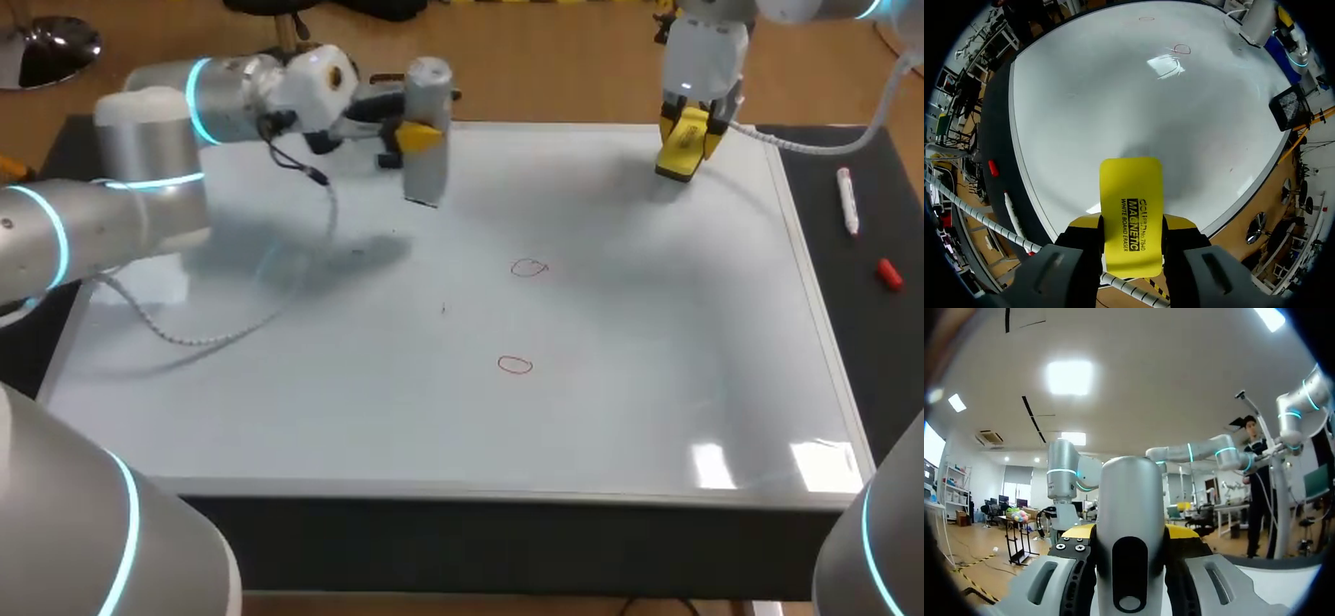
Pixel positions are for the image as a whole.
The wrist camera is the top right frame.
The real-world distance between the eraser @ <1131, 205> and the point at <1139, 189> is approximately 1.3 cm.
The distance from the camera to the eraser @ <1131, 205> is 9.1 cm.
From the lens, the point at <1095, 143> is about 16.3 cm away.
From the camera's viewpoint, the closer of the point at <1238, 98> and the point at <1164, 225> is the point at <1164, 225>.
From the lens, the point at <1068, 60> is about 18.3 cm away.
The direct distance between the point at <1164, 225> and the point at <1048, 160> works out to 16.6 cm.
